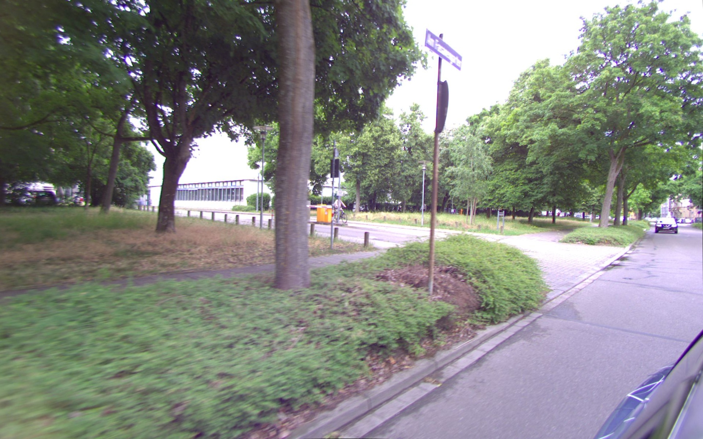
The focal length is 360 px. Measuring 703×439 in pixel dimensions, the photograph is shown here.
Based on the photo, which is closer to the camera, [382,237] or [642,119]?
[382,237]

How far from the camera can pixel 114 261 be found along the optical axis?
23.5 ft

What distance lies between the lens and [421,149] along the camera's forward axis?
121 ft

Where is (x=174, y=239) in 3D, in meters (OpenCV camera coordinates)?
(-4.39, 0.59, 9.24)

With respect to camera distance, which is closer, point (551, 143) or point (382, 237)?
point (382, 237)

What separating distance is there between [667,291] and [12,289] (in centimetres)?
1127

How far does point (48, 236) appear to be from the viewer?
9031 mm

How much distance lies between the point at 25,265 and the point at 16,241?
2.46 metres

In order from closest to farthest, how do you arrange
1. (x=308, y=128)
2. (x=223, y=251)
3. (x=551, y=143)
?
(x=308, y=128) → (x=223, y=251) → (x=551, y=143)

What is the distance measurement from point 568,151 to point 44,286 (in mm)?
29823

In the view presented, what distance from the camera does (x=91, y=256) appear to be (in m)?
7.29

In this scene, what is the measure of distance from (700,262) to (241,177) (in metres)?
44.2

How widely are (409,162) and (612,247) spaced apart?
21660 millimetres

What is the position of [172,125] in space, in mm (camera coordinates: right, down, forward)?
(-5452, -2707, 11374)

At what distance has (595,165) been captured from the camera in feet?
98.9

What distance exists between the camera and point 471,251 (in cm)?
608

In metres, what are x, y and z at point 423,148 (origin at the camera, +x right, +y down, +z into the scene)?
(7.80, -6.53, 36.85)

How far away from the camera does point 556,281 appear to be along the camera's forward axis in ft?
25.7

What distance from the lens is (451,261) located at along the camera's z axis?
544 centimetres

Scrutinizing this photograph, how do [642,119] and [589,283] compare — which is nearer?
[589,283]

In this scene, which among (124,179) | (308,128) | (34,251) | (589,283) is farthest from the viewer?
(124,179)

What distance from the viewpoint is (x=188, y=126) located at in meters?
10.2

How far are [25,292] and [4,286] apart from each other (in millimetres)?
552
